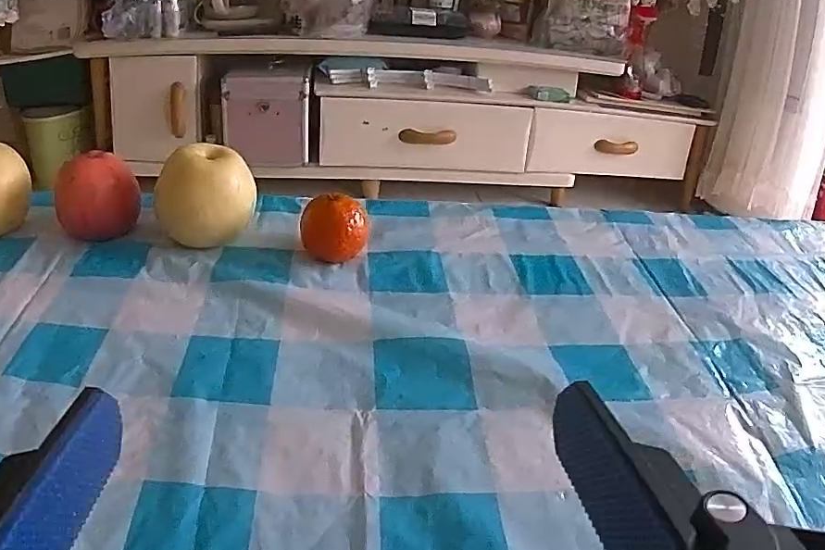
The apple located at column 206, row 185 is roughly 3 inches across.
